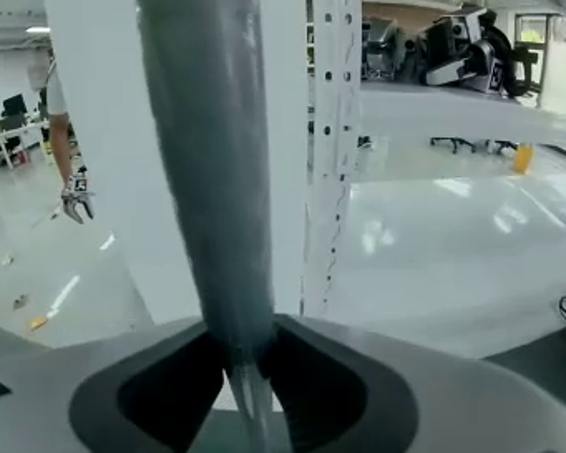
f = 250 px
The picture puts the spot at <60, 319> at a depth of 105.2 centimeters.
The picture puts the spot at <322, 153> at a depth of 28.6 centimeters.
The picture puts the spot at <168, 208> at a depth of 22.9 centimeters.
The picture puts the spot at <22, 178> at a depth of 260.5 centimeters.
The picture puts the spot at <92, 148> at a depth of 18.4 centimeters.
The picture puts the spot at <70, 276> at a depth of 130.2 centimeters.
Seen from the camera, the spot at <25, 243> lies at a depth of 150.4 centimeters.
